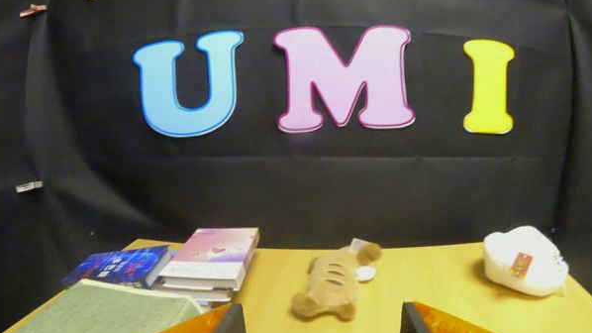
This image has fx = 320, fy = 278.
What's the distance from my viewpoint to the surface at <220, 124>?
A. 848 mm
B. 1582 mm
A
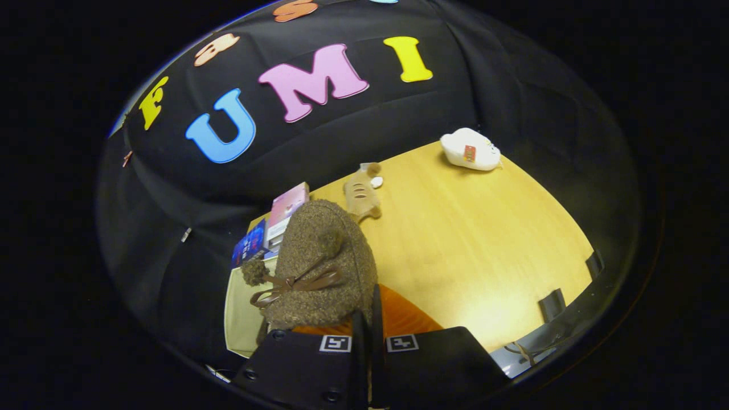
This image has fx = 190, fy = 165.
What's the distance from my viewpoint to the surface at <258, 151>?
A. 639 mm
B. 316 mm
A
